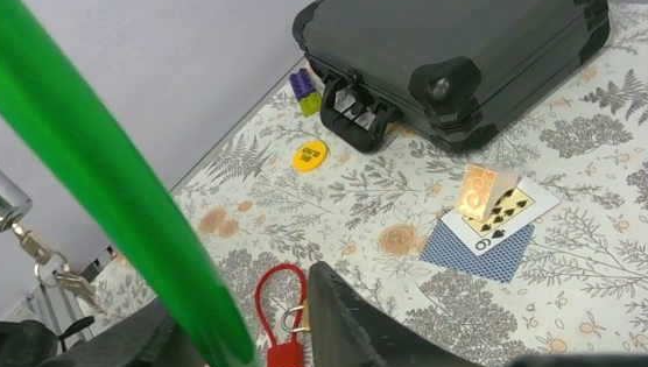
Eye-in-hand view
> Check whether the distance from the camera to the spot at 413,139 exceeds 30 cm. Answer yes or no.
yes
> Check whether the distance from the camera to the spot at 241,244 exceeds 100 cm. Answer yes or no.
no
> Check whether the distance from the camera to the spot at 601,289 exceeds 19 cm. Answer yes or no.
yes
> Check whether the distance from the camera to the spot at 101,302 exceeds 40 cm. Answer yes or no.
yes
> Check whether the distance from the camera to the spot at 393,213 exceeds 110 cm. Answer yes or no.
no
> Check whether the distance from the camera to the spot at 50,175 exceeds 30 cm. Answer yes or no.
yes
